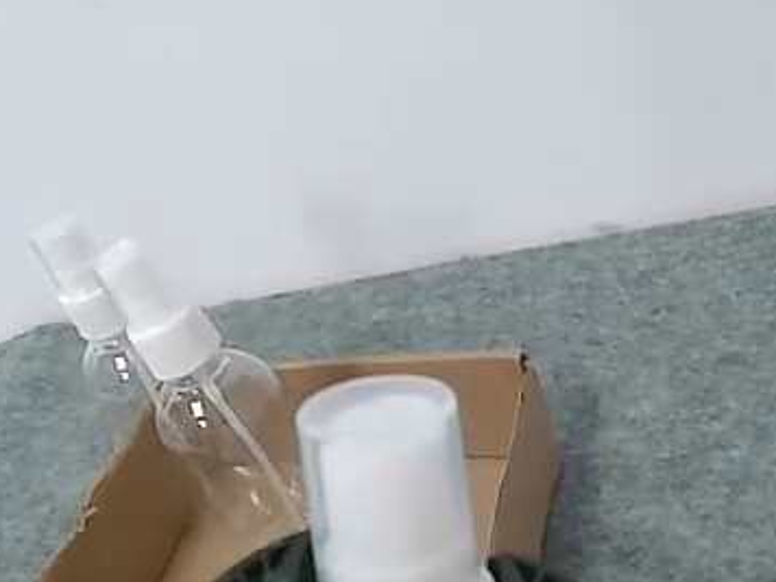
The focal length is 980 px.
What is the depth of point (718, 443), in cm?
43.9
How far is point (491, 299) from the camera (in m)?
0.585
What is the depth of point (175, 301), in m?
0.366
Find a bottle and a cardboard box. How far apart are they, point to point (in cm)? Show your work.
Bottle: at (221, 406), depth ≈ 38.9 cm
Cardboard box: at (144, 550), depth ≈ 44.5 cm
Offset in the image plane ≈ 8.2 cm
Depth offset = 44.5 - 38.9 = 5.6 cm
Straight-line distance = √(offset in the image plane² + depth offset²) = √(8.2² + 5.6²) = 9.9 cm
